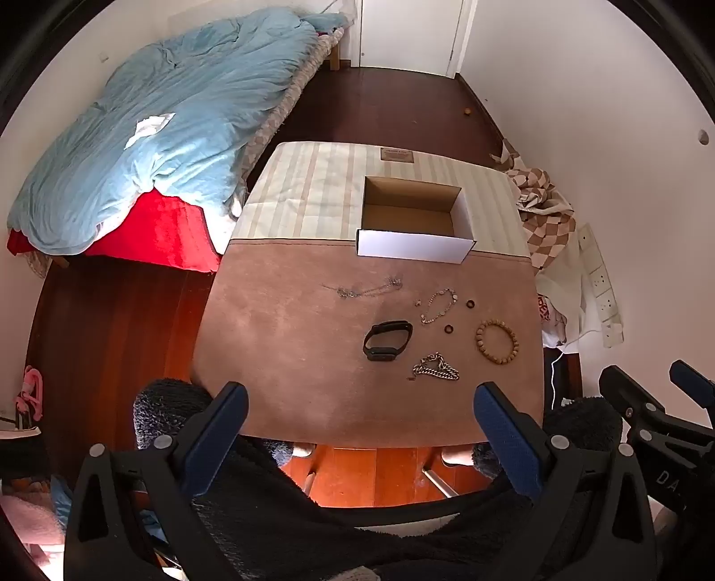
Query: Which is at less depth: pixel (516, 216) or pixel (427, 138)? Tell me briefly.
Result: Of pixel (427, 138) and pixel (516, 216), the one nearer the lens is pixel (516, 216).
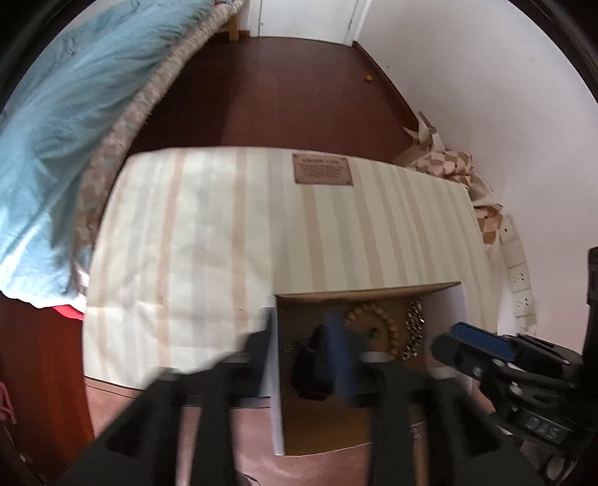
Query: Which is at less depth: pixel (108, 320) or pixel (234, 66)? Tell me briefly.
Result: Of pixel (234, 66) and pixel (108, 320), the one nearer the lens is pixel (108, 320).
